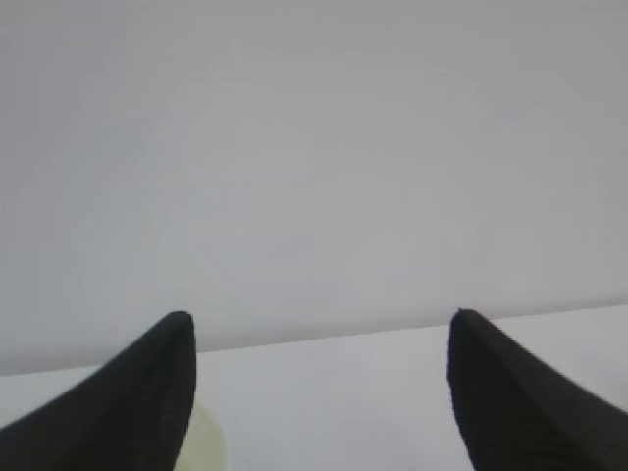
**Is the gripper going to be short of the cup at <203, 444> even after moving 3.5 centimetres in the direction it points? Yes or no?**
yes

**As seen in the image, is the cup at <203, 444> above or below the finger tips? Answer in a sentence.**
In the image, the cup at <203, 444> is below the finger tips.

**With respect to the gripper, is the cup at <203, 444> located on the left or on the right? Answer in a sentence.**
That's left.

